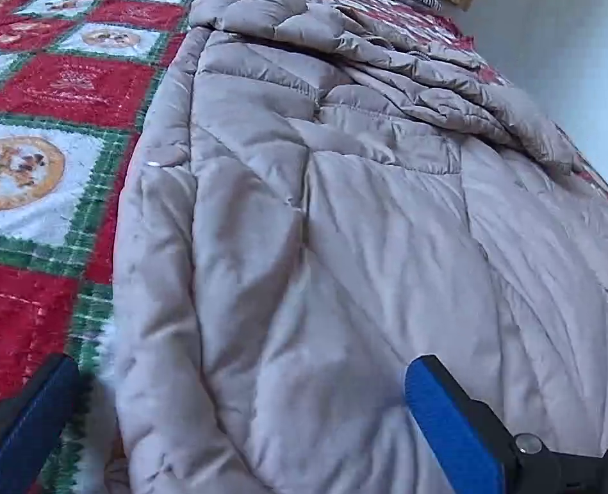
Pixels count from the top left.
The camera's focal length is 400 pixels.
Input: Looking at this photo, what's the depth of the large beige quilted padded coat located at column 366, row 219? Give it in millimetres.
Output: 157 millimeters
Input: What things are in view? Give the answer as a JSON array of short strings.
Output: ["beige quilted padded item", "red, green and white patterned cloth", "blue and black gripper fingers", "pale wall"]
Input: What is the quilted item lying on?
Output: It is lying on a patterned cloth with red and white squares.
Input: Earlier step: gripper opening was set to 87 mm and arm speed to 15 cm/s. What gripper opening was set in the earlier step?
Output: 87 mm
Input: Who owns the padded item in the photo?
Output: The photo can't show who owns it.
